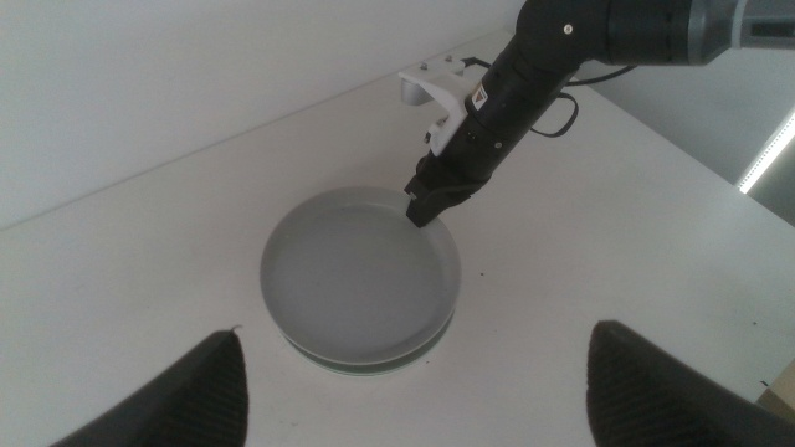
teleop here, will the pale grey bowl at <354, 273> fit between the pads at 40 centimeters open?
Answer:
Yes
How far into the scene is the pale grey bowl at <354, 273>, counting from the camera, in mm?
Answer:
Approximately 575 millimeters
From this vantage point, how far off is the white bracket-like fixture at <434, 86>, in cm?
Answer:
Approximately 46.6 centimeters
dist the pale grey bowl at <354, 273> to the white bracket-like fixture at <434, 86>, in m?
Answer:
Approximately 0.211 meters
